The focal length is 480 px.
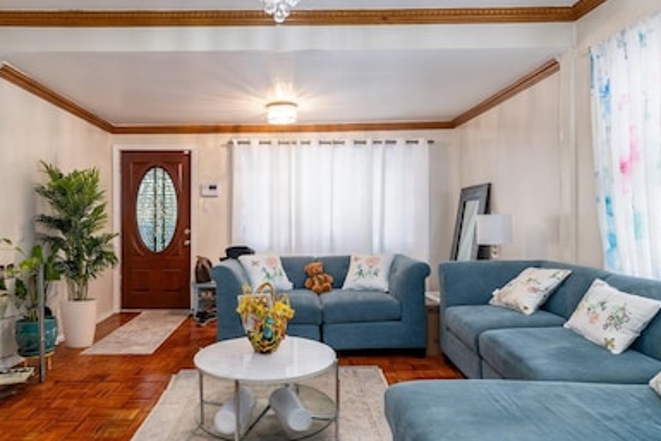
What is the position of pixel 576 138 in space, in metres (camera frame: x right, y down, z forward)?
(1.83, -0.62, 3.84)

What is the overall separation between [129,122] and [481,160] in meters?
4.35

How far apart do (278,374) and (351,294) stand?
226 centimetres

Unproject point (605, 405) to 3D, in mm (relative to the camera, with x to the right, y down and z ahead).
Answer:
(1014, 694, 1910)

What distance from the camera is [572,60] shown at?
3.82 m

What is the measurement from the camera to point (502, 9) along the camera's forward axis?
12.0 feet

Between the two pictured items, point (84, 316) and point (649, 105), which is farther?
point (84, 316)

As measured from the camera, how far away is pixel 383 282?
484cm

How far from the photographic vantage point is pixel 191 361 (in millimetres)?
4054

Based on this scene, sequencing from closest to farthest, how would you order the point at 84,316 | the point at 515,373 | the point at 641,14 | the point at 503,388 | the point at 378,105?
the point at 503,388 → the point at 515,373 → the point at 641,14 → the point at 84,316 → the point at 378,105

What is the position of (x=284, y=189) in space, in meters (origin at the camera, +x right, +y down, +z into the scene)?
(-0.63, -0.40, 6.24)

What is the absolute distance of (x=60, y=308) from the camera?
4.48 m

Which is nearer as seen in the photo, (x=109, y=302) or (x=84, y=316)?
(x=84, y=316)

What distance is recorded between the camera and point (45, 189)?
14.0 ft

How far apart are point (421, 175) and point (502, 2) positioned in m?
2.98

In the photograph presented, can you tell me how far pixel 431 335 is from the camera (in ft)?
14.6

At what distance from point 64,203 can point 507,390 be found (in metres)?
3.94

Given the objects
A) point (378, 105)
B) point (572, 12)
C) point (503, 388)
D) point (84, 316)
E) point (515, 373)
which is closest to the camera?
point (503, 388)

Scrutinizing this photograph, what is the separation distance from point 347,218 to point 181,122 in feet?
8.14

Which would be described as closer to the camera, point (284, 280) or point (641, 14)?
point (641, 14)

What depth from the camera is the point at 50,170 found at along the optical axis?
417 centimetres

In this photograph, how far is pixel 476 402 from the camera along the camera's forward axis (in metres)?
1.85

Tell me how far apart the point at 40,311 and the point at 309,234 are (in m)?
3.46
